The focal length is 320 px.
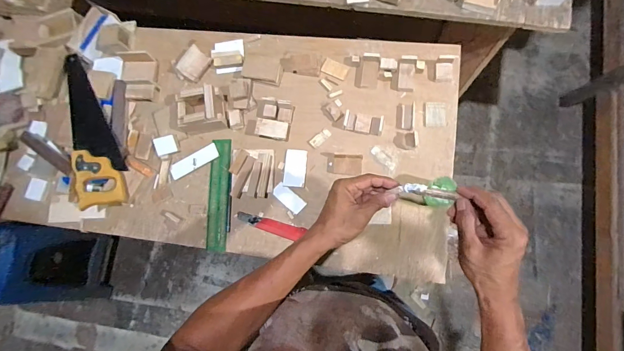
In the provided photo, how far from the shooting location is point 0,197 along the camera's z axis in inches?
30.14

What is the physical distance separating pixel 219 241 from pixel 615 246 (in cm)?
143.8

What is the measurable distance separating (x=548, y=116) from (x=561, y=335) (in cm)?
100.8

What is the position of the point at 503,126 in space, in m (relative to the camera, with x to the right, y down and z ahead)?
(0.929, -0.236, 1.532)

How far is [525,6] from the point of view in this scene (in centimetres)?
72.3

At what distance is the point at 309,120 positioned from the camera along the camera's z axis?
0.735 m

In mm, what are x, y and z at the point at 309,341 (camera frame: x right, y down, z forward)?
(-3, 186, 355)

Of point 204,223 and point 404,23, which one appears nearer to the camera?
point 204,223

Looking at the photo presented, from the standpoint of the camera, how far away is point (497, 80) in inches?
60.83

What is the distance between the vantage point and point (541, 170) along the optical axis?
1.472 m

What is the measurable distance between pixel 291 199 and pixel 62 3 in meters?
0.801

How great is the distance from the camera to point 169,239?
2.347 feet

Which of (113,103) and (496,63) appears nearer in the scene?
(113,103)

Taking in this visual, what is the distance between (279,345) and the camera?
0.322 meters

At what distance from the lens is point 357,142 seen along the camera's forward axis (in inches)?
27.84

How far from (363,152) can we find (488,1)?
0.443m

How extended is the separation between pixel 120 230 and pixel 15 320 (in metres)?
1.202

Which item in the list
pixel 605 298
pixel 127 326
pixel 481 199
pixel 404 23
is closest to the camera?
pixel 481 199

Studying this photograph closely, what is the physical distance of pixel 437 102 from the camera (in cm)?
70.8

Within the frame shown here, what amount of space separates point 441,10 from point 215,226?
724 mm

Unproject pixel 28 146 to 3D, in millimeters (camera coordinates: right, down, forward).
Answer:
(-657, -68, 730)

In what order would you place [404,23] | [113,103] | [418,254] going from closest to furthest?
[418,254] < [113,103] < [404,23]

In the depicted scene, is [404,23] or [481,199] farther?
[404,23]
